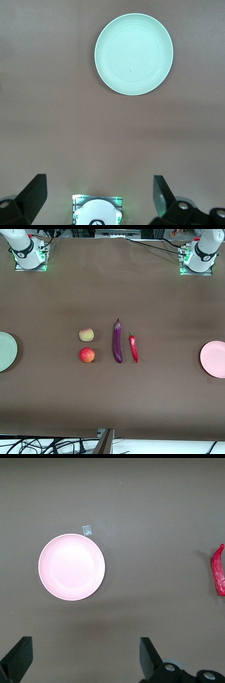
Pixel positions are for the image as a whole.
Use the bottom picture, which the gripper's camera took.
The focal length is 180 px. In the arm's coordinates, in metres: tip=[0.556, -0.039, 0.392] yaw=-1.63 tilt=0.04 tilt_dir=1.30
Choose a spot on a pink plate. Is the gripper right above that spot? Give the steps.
Pink plate: at (71, 566)
Going straight down, the gripper lands at: (99, 583)
Error right in the picture ≈ -0.083 m
Error up in the picture ≈ 0.049 m
Picture right, in the arm's axes = (cos(yaw), sin(yaw)) = (cos(-1.63), sin(-1.63)) = (-0.059, -0.998)
Picture up, in the arm's axes = (-sin(yaw), cos(yaw)) = (0.998, -0.059)
Move = error right * picture right + error up * picture up = -0.083 * (-0.059, -0.998) + 0.049 * (0.998, -0.059) = (0.054, 0.080) m
Target = tip + move = (0.556, -0.039) + (0.054, 0.080) = (0.610, 0.041) m
Distance to move = sqrt(0.054^2 + 0.080^2) = 0.097 m
Lined up (within 0.02 m)? 0.097 >= 0.02, so no
